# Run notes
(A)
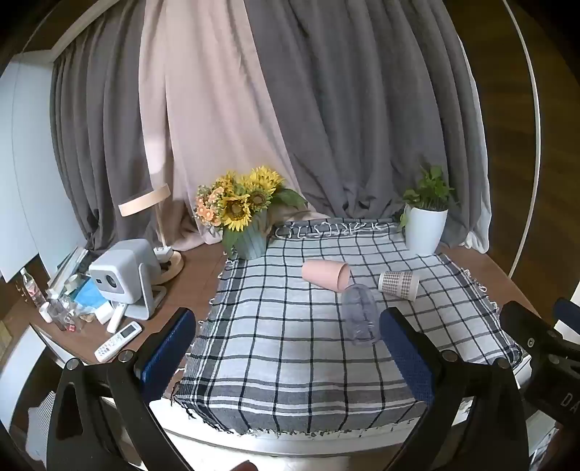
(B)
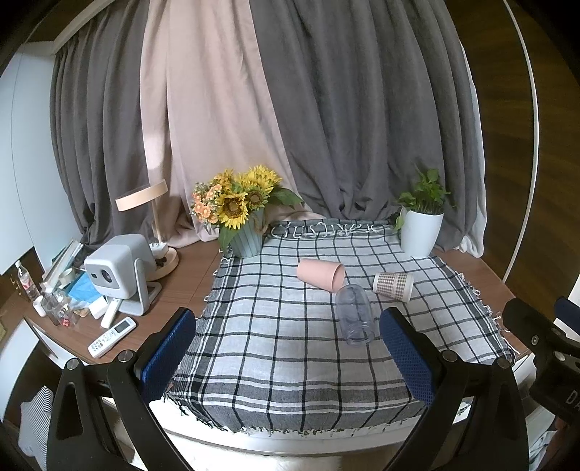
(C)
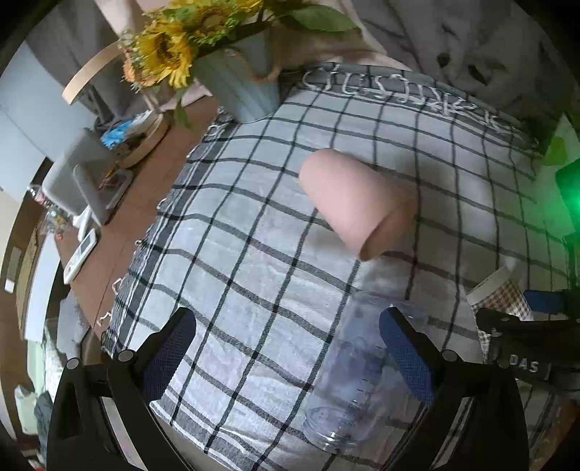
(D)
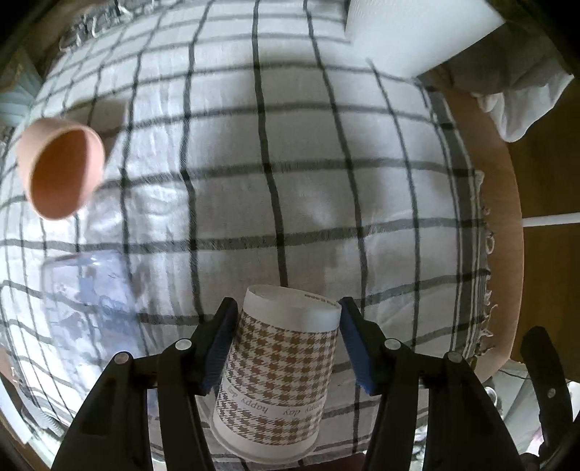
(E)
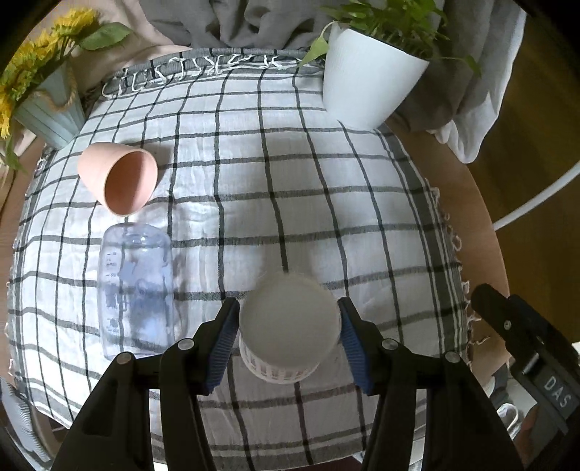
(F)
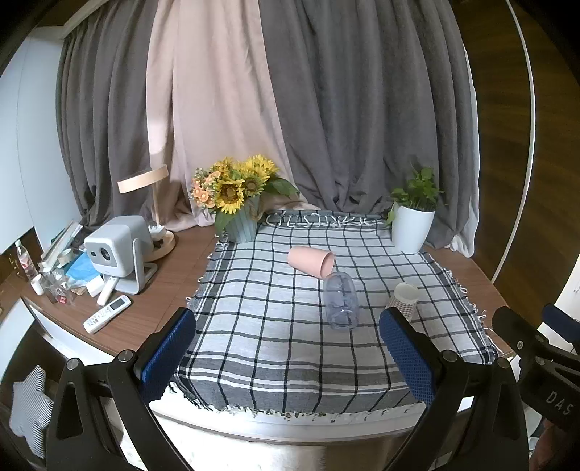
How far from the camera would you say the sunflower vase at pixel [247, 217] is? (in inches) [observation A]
21.5 inches.
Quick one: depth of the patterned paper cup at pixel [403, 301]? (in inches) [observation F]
14.4 inches.
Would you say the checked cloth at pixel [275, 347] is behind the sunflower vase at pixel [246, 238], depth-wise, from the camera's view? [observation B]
No.
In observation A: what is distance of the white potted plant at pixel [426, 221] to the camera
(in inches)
21.5 inches.
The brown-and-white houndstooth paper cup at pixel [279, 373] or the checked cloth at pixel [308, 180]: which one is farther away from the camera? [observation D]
The checked cloth.
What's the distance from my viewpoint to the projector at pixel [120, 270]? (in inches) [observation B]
16.2 inches.
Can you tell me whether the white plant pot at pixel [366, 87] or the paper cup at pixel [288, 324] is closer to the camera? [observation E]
The paper cup.
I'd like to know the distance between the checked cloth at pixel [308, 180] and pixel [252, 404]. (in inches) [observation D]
5.5 inches.
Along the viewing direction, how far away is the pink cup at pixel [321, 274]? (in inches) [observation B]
20.4 inches.
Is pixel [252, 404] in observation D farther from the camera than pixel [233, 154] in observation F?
No.
